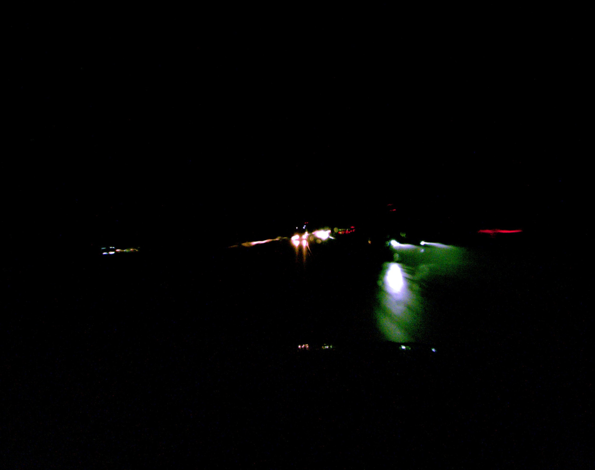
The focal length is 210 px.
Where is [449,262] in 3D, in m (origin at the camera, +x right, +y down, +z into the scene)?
(8.25, 1.37, 11.47)

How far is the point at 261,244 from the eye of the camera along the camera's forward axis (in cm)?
3488

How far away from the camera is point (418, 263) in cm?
1089

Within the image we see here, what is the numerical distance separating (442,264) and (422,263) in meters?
0.89

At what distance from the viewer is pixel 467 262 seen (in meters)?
11.1

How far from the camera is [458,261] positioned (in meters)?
11.3

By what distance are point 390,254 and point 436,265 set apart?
4585mm

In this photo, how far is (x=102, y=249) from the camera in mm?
24591

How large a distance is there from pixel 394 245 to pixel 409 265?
426 centimetres

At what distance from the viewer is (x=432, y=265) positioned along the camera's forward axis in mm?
10290

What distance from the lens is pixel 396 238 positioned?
1550 centimetres

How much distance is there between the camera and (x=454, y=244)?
43.6 ft

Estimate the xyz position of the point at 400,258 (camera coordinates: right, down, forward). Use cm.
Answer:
(640, 134, 1313)

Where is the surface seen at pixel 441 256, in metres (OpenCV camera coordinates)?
(9.77, 1.32, 14.29)

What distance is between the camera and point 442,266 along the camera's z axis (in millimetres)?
10062
